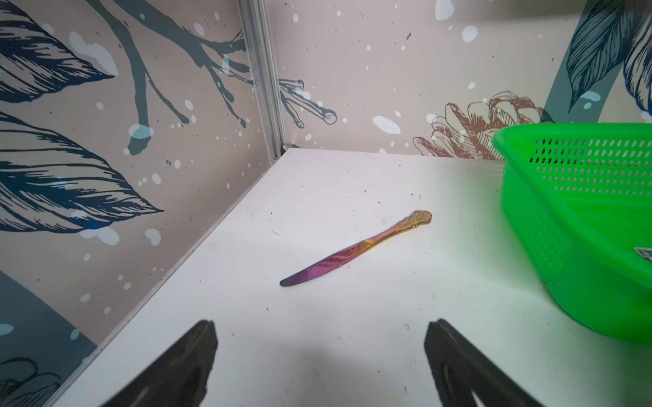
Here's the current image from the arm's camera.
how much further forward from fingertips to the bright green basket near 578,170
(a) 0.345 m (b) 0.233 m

b

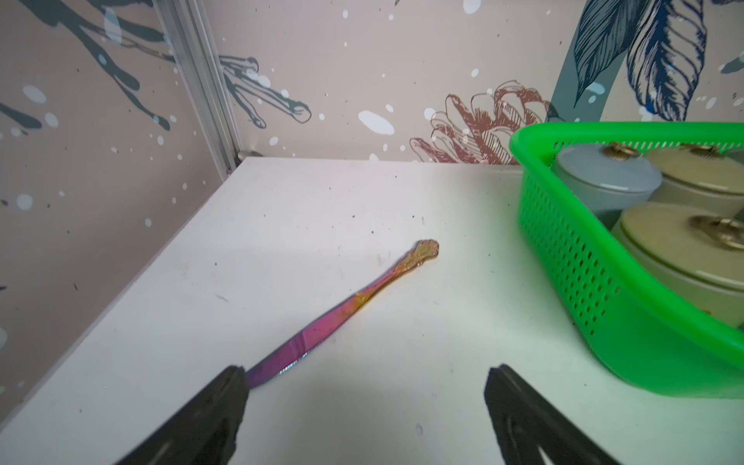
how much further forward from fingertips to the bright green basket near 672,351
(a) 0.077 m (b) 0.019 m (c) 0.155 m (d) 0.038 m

d

